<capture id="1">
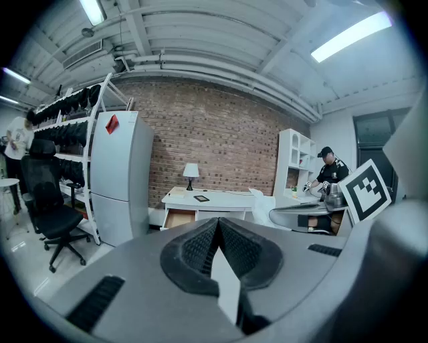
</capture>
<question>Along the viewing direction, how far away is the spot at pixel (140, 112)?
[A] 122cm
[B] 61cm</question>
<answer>[A]</answer>
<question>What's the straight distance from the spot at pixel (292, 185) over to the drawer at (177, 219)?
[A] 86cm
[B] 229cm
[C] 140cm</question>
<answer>[B]</answer>
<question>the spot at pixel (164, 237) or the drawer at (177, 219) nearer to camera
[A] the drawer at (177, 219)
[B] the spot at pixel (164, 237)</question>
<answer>[B]</answer>
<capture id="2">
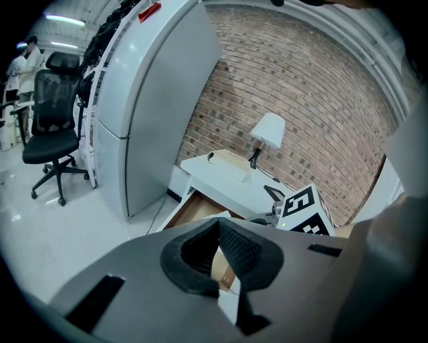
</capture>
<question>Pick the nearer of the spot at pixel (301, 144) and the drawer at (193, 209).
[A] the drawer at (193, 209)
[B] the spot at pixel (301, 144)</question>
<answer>[A]</answer>
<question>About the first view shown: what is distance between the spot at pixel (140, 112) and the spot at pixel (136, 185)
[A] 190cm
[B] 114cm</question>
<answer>[B]</answer>
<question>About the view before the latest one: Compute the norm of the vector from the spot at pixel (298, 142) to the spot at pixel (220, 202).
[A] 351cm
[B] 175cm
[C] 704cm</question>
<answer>[B]</answer>
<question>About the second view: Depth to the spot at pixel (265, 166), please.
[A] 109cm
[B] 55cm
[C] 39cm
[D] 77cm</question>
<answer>[D]</answer>
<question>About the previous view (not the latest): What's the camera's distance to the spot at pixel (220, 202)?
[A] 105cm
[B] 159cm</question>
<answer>[A]</answer>
